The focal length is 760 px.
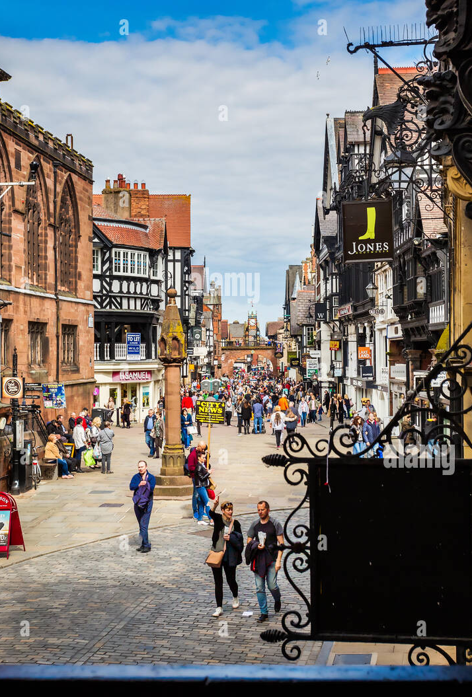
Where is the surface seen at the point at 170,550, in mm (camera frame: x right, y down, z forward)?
(-1311, 4006, 15251)

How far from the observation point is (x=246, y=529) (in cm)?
1639

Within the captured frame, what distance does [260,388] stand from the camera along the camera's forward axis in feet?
220

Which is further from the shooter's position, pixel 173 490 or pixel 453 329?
pixel 173 490

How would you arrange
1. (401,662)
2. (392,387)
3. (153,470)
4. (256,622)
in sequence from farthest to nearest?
(392,387) → (153,470) → (256,622) → (401,662)

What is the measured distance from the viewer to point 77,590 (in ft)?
40.0

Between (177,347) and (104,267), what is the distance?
3054cm

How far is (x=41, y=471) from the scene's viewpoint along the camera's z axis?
81.5ft

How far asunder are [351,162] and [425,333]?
2112cm

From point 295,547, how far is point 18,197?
27084 millimetres

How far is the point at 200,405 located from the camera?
29368mm

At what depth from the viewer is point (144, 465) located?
1472 cm

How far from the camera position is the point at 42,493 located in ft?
72.2

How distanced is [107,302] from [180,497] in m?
31.2

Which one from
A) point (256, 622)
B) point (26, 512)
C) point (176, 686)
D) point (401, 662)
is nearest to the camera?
point (176, 686)

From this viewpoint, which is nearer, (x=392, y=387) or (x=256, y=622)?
(x=256, y=622)

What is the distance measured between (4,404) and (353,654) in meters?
15.1

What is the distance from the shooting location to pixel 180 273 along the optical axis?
67830mm

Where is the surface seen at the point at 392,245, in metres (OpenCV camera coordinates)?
(3.44, -2.27, 16.66)

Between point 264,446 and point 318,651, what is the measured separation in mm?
22844

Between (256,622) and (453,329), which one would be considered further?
(256,622)

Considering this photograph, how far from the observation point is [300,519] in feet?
57.9

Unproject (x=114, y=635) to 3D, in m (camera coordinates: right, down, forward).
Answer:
(-1.57, 3.71, 9.94)
